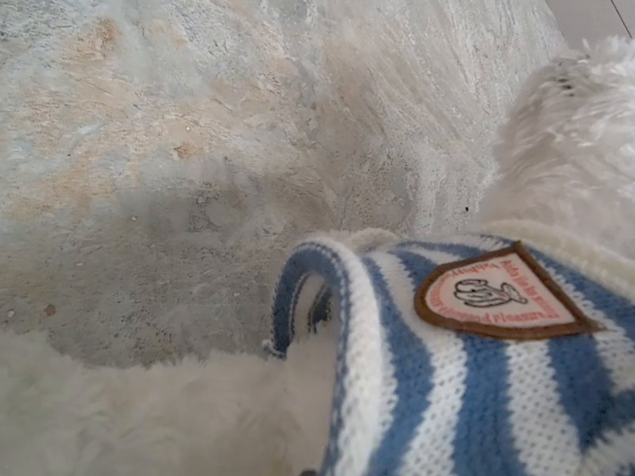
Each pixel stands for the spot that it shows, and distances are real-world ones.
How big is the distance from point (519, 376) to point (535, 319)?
1.4cm

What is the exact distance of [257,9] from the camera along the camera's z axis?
28.9 centimetres

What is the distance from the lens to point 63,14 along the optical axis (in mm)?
218

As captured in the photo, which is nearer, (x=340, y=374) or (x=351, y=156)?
(x=340, y=374)

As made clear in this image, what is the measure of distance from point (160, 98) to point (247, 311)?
0.103 metres

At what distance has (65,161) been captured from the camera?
20.0cm

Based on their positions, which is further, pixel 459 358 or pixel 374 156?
pixel 374 156

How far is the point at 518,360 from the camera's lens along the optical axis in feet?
0.330

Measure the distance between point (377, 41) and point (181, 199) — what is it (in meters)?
0.203

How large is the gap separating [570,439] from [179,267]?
16.3 cm

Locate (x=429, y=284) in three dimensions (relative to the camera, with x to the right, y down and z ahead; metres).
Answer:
(0.026, 0.010, 0.116)

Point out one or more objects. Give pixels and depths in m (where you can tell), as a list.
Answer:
- bare fluffy limb [44, 461]
- badge [500, 294]: 0.113 m

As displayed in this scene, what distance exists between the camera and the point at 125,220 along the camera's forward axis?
0.678 ft

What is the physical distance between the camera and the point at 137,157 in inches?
8.59

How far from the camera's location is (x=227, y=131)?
0.250 metres

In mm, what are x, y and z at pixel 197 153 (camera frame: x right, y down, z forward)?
(-58, -38, 235)

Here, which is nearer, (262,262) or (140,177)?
(140,177)

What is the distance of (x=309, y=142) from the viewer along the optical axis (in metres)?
0.280
